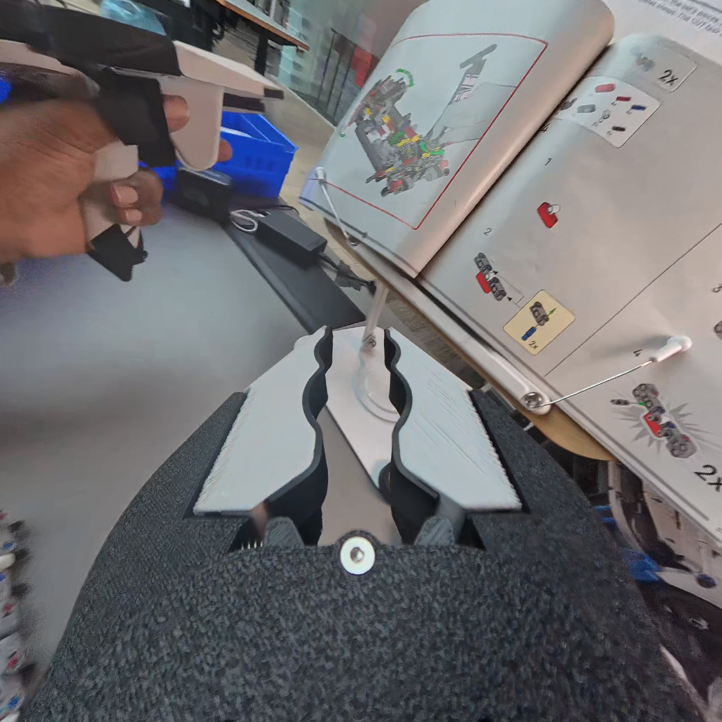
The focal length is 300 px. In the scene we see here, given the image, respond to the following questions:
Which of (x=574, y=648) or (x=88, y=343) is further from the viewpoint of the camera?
(x=88, y=343)

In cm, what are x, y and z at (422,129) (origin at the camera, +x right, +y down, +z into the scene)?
(4.9, -18.3, 23.9)

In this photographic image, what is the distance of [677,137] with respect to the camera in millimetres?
177

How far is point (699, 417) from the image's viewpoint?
18.2 cm

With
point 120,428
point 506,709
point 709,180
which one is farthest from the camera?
point 120,428

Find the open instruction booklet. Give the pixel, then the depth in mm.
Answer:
(586,234), 192 mm

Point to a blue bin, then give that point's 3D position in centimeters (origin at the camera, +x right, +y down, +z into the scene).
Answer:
[257, 156], at (-18.0, -35.7, 52.9)

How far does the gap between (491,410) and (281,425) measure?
0.197ft

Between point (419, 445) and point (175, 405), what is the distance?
268 mm

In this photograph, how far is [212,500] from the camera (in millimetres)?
64

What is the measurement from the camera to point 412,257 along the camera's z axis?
23.2 centimetres

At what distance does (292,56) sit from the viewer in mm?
4697

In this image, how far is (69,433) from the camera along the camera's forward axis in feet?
0.747

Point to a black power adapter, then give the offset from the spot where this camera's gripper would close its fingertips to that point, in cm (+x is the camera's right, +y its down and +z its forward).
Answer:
(291, 234), offset (-11.5, -19.4, 34.7)

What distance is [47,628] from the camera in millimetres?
167

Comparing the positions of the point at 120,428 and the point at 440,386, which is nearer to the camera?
the point at 440,386

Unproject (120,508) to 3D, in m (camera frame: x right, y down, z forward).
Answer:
(-0.169, 0.103, 0.212)

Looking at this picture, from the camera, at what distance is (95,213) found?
0.200 meters

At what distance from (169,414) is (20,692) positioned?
0.540ft

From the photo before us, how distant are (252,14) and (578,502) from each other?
140.06 inches
